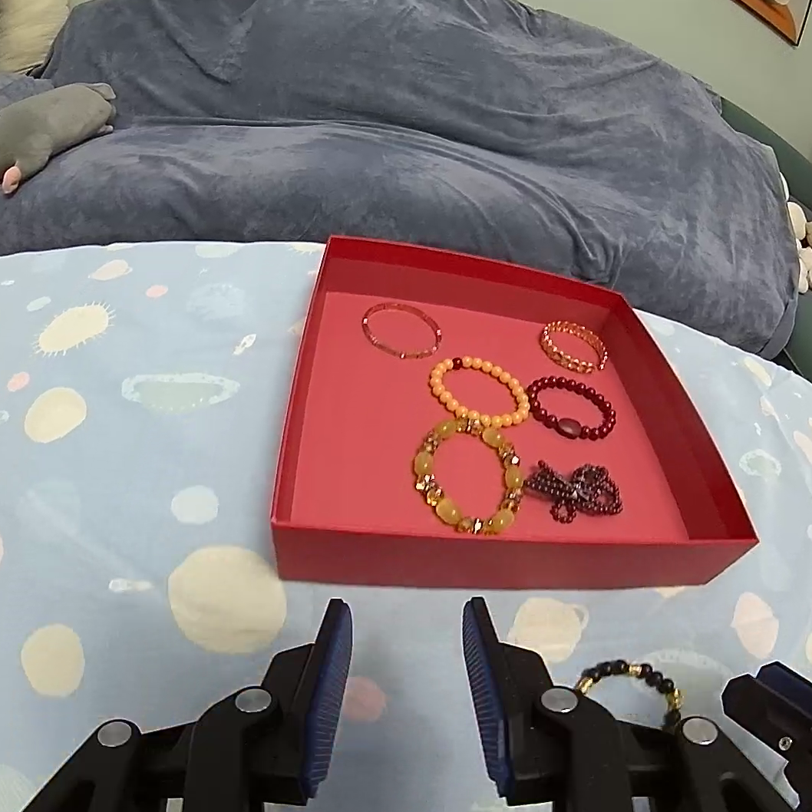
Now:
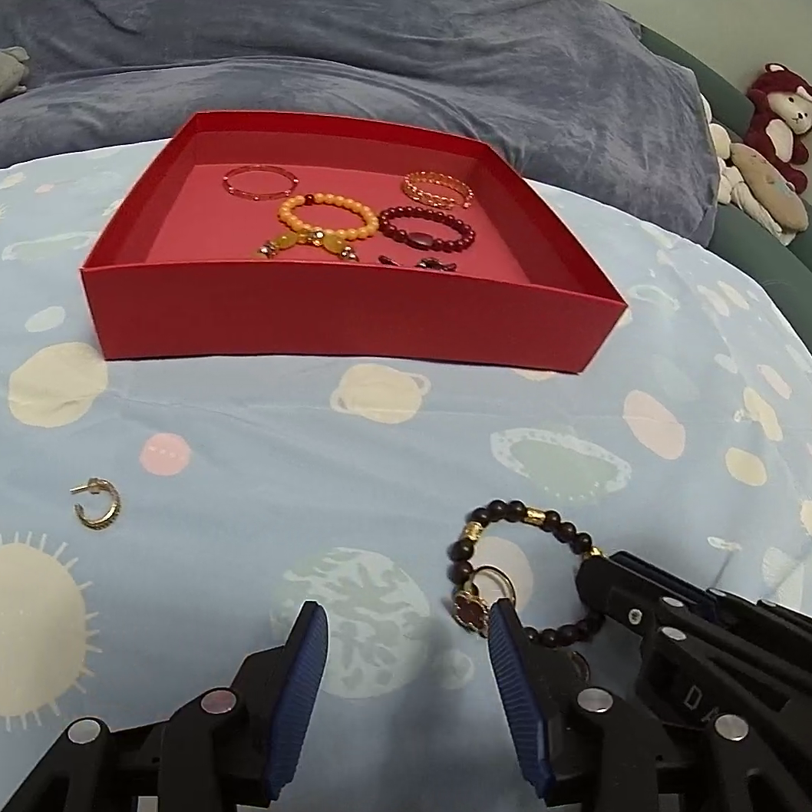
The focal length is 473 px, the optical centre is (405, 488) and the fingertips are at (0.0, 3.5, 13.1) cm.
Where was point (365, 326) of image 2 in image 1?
[537, 571]
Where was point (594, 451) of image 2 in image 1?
[707, 664]
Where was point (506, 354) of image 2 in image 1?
[650, 580]
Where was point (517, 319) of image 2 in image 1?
[666, 558]
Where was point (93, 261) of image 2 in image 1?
[280, 510]
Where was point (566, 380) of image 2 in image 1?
[693, 592]
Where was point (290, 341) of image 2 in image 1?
[467, 581]
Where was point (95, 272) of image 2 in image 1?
[286, 527]
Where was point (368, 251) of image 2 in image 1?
[523, 442]
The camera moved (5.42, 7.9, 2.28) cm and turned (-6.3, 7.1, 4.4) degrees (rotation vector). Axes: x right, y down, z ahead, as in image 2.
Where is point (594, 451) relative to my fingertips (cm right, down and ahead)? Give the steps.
Same point in image 1: (707, 664)
Lens distortion: too large to triangulate
Depth by eye ~ 21.2 cm
Right of the camera ~ 9.0 cm
Down from the camera ~ -1.7 cm
Offset = (right, down, depth) - fingertips = (9.0, -1.7, 21.2) - (0.0, 3.5, 13.1) = (9.0, -5.2, 8.1) cm
Would closing now pinch that exact spot? no
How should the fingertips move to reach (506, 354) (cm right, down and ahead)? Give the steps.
Same point in image 1: (650, 580)
Lens distortion: too large to triangulate
Depth by eye ~ 21.7 cm
Right of the camera ~ 4.8 cm
Down from the camera ~ -6.4 cm
Offset = (right, down, depth) - fingertips = (4.8, -6.4, 21.7) - (0.0, 3.5, 13.1) = (4.8, -9.9, 8.6) cm
Would closing now pinch that exact spot? no
